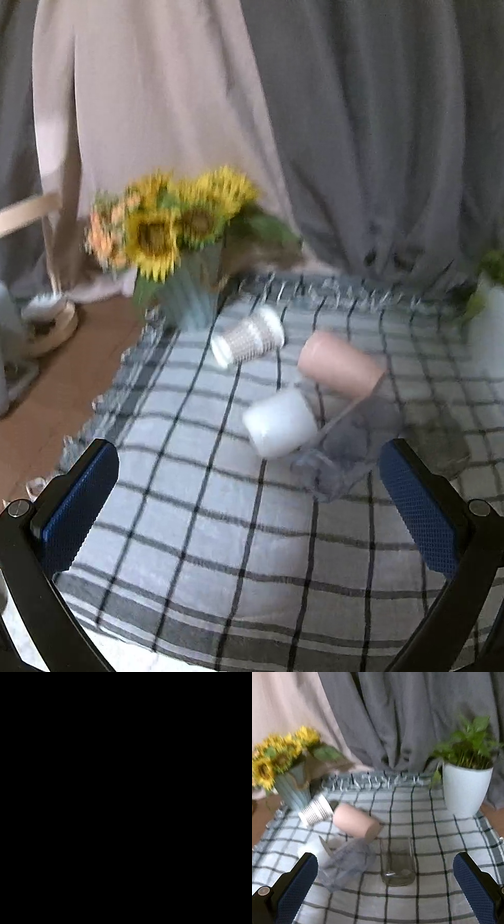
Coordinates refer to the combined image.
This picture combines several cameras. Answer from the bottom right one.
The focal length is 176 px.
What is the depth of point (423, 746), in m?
0.52
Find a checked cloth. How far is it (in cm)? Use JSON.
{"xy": [371, 920], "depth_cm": 27.0}
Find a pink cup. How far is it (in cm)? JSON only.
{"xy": [357, 823], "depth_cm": 41.3}
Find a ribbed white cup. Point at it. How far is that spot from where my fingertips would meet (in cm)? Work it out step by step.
Where the fingertips would meet: pixel (386, 853), depth ~ 12.9 cm
Ribbed white cup: pixel (317, 813), depth ~ 48.6 cm
Forward = object depth - fingertip depth = 48.6 - 12.9 = 35.7 cm
Right of the fingertips ~ -19.8 cm
Down from the fingertips ~ -1.2 cm
Distance = sqrt(forward**2 + right**2 + down**2) = sqrt(35.7**2 + (-19.8)**2 + (-1.2)**2) = 40.8 cm
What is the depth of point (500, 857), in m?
0.33
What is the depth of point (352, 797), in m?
0.61
